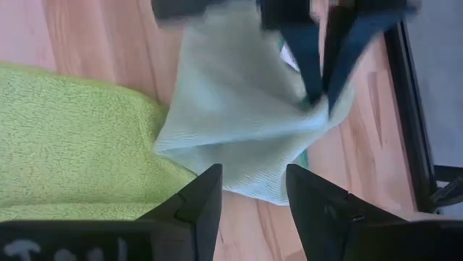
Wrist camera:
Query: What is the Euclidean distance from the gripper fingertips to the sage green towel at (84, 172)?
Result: 17.0 centimeters
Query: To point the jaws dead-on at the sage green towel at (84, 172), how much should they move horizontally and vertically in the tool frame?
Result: 14.1 centimeters to the left, then 4.9 centimeters down
